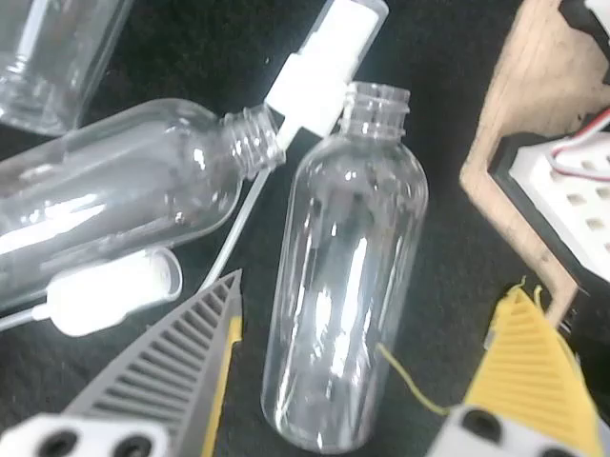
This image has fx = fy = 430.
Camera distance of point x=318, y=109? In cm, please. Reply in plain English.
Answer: Roughly 13.7 cm.
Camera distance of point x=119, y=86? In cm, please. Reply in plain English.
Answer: Roughly 15.5 cm.
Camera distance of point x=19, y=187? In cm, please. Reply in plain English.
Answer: Roughly 12.9 cm.
